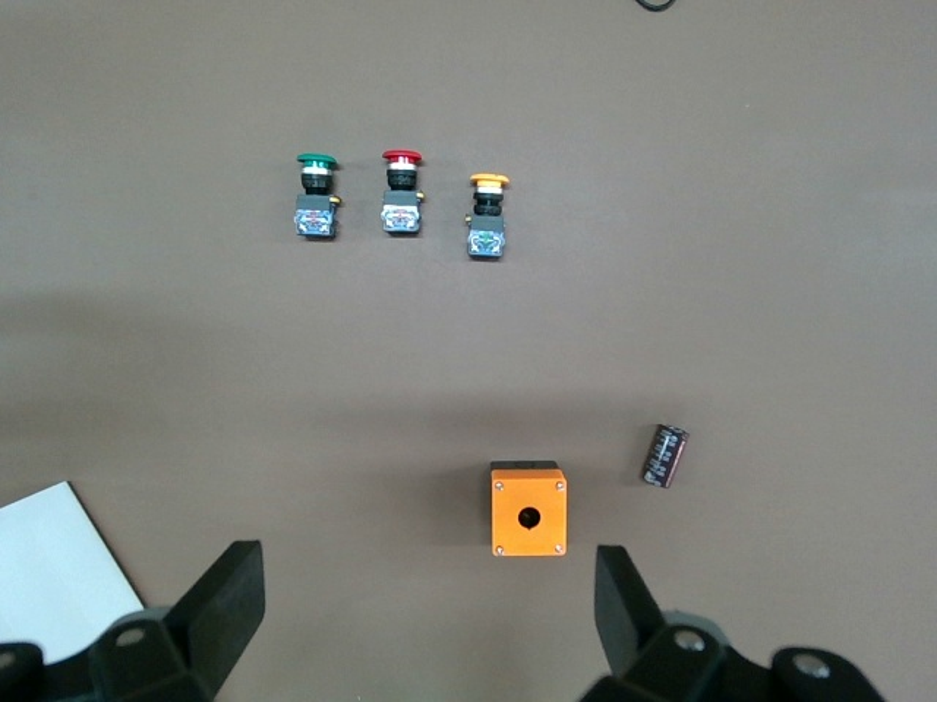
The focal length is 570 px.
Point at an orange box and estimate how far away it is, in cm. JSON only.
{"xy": [529, 489], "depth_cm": 54.8}
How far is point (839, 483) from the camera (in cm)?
61.3
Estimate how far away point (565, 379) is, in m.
0.601
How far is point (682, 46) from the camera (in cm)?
56.3
